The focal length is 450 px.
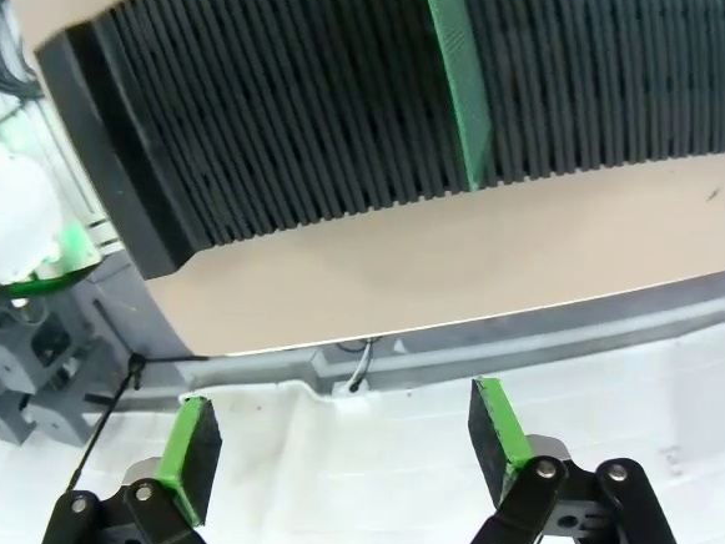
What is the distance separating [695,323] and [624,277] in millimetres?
1470

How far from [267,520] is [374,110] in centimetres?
129.2

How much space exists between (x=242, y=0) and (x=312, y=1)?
0.130ft

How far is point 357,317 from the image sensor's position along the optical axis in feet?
1.16

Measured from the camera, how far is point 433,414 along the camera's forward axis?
1453mm

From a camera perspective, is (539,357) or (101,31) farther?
(539,357)

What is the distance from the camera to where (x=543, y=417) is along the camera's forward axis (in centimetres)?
126.1

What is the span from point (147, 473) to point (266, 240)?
23.2 cm

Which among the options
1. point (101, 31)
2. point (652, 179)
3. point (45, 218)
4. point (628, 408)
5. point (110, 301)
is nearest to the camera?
point (101, 31)

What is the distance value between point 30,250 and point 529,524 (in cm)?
58.7

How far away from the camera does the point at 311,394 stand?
1.68 m

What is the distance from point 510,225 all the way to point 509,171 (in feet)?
0.17

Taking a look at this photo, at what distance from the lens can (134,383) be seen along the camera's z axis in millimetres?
2003

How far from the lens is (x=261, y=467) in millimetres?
1384

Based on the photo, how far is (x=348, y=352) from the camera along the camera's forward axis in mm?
1713

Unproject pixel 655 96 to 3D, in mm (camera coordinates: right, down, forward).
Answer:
(166, -101, 205)

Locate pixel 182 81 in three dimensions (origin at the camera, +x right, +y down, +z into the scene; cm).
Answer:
(-10.5, -11.2, 23.5)

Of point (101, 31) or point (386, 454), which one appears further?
point (386, 454)

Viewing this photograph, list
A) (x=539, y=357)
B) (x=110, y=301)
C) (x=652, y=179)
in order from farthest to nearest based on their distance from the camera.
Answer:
(x=110, y=301) → (x=539, y=357) → (x=652, y=179)

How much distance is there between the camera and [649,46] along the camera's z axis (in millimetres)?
190

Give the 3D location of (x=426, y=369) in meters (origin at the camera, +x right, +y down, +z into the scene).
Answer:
(0.239, 0.368, 1.664)

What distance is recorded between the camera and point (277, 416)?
1.59m

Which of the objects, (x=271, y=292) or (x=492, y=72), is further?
(x=271, y=292)
